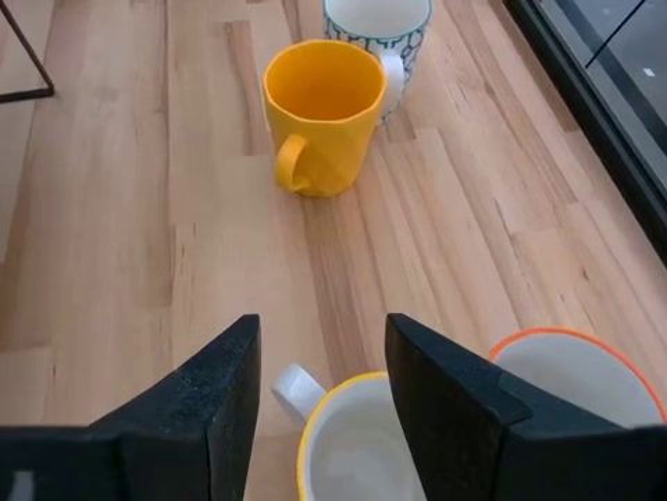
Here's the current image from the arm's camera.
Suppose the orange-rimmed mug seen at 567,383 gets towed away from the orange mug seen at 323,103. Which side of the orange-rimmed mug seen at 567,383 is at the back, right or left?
left
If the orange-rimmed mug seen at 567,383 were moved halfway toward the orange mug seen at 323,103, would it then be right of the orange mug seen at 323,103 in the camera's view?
yes
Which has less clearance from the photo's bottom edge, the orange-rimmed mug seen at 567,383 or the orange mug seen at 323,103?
the orange-rimmed mug
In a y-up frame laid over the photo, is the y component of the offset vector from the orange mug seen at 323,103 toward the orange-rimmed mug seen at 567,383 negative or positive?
negative
